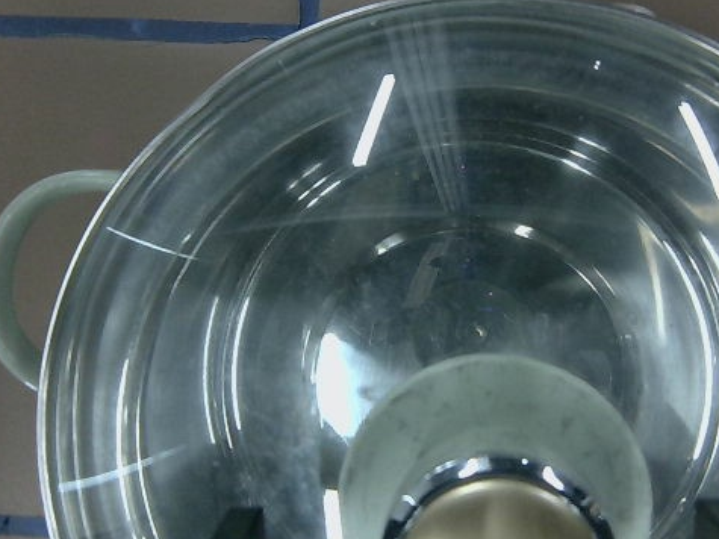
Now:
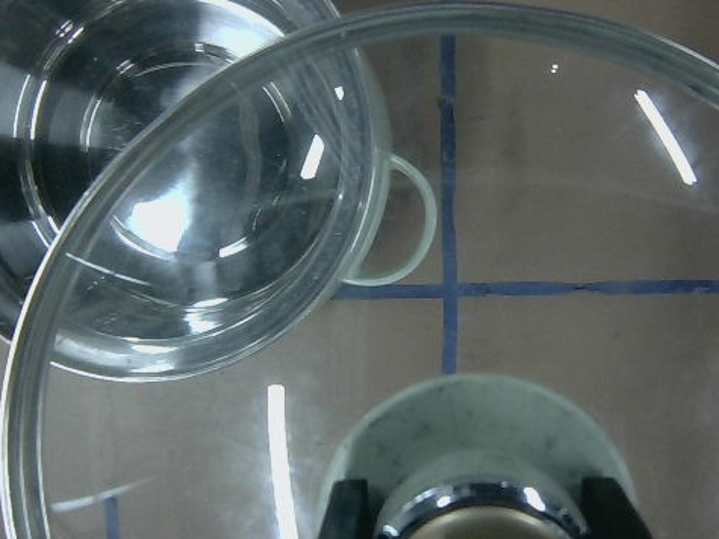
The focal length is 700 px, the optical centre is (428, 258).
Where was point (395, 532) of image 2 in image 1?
moved
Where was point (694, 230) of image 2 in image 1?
out of view
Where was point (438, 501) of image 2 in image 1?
moved
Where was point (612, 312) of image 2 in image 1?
out of view
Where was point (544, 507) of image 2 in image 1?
moved
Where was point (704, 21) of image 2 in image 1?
out of view
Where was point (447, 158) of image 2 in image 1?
out of view
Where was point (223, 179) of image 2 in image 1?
hidden
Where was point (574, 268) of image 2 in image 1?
out of view
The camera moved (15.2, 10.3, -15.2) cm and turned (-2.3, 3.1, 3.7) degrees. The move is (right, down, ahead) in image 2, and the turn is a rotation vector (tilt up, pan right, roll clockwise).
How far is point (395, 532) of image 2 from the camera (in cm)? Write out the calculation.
Same point in image 1: it moved, so can't triangulate
Estimated depth ≈ 13.2 cm
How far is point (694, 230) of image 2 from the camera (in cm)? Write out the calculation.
Same point in image 1: out of view, so can't triangulate
Estimated depth ≈ 49.1 cm
